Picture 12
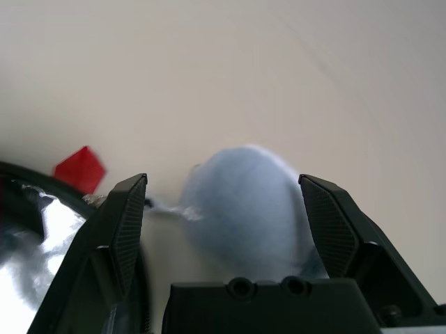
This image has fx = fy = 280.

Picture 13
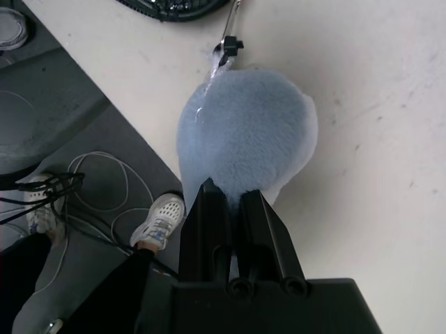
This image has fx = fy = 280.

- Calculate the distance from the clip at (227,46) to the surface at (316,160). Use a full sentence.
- The straight-line distance between the clip at (227,46) and the surface at (316,160) is 3.8 inches.
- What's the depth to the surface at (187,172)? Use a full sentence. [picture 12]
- The camera sees the surface at (187,172) at a depth of 7.9 inches.
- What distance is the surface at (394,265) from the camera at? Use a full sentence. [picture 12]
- The camera's distance to the surface at (394,265) comes out to 3.0 inches.
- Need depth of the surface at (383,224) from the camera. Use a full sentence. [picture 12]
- The estimated depth of the surface at (383,224) from the camera is 9.9 inches.
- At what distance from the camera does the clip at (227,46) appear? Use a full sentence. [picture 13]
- Seen from the camera, the clip at (227,46) lies at a depth of 5.9 inches.
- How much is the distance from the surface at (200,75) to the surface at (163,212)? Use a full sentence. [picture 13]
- The straight-line distance between the surface at (200,75) and the surface at (163,212) is 31.1 inches.
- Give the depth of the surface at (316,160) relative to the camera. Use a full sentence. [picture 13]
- The range from the camera to the surface at (316,160) is 7.4 inches.
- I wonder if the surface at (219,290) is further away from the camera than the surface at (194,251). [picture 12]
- no
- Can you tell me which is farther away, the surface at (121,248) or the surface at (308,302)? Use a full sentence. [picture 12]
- Comparing the surface at (121,248) with the surface at (308,302), the object at greater depth is the surface at (121,248).
